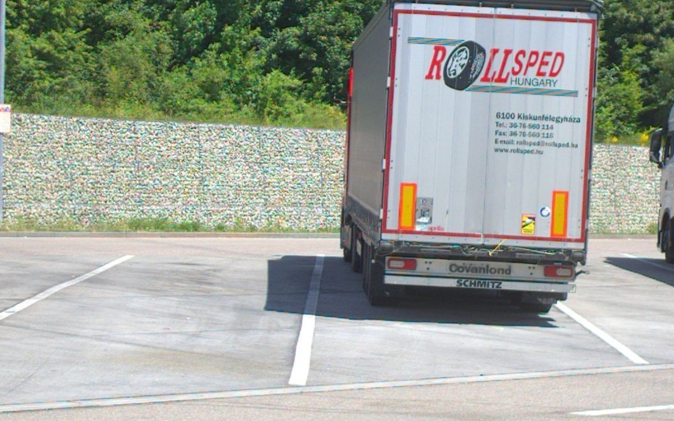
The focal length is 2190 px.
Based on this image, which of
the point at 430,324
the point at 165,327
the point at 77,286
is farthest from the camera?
the point at 77,286

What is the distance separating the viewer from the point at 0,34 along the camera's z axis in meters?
51.8

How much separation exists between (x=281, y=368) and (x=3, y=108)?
29.7m

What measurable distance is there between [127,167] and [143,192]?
0.76m

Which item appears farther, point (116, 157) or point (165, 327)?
point (116, 157)

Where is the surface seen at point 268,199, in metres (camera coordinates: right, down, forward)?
(-1.69, -0.25, 54.14)

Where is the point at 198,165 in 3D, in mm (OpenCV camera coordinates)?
(-3316, -1076, 52662)

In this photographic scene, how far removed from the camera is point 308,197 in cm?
5513

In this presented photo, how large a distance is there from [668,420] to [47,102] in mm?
37613

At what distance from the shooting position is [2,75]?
5218 cm

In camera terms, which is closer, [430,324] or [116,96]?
[430,324]

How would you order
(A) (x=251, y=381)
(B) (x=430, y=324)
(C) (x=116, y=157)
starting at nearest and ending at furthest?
1. (A) (x=251, y=381)
2. (B) (x=430, y=324)
3. (C) (x=116, y=157)

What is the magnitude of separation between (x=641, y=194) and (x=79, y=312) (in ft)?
134

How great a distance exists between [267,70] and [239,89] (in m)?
1.21

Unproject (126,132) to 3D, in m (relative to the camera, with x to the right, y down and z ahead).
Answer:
(-4.92, -1.80, 51.31)

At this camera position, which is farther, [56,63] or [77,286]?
[56,63]

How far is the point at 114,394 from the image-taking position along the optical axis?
17.9m

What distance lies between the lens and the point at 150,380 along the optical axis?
1888 centimetres

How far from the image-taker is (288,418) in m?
15.8

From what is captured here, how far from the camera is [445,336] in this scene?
24.7 m

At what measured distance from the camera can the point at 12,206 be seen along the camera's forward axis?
4870cm

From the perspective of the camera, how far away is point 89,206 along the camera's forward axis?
5018 cm

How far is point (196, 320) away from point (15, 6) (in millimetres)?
28609
